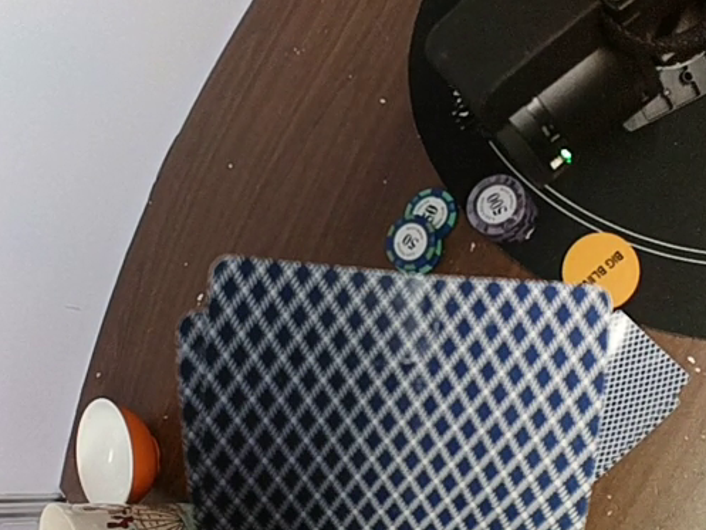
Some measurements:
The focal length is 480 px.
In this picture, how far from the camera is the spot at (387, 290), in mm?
It's 62 millimetres away.
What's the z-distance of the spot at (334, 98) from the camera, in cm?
Depth: 42.5 centimetres.
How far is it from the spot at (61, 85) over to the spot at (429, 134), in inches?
roughly 15.9 inches
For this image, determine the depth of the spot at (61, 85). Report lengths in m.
Looks like 0.441 metres.
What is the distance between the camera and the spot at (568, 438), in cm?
5.8 centimetres from the camera.
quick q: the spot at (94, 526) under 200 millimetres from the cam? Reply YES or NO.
NO
